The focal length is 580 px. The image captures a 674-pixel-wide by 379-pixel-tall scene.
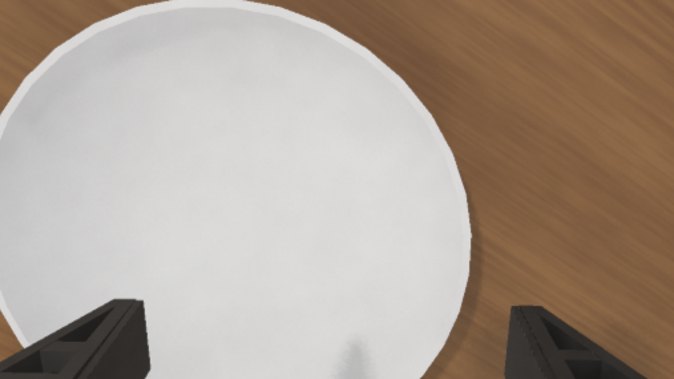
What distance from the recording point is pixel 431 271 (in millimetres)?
241

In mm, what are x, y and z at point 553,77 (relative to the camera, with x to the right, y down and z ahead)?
(93, -48, 242)

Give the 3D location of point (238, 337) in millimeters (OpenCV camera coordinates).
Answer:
(-46, 70, 278)

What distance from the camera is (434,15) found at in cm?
23.6

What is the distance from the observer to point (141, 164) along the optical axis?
0.257 metres

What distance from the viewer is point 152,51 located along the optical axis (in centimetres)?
22.2

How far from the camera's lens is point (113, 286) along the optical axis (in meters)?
0.267

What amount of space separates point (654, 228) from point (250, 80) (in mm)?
193

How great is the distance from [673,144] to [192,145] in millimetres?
211

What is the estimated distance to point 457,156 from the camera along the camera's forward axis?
0.834 ft

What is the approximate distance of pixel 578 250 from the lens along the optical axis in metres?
0.265

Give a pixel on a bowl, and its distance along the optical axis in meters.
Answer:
(230, 208), 0.263 meters

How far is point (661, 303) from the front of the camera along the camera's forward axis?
0.272 meters

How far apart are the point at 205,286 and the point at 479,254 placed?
129 mm
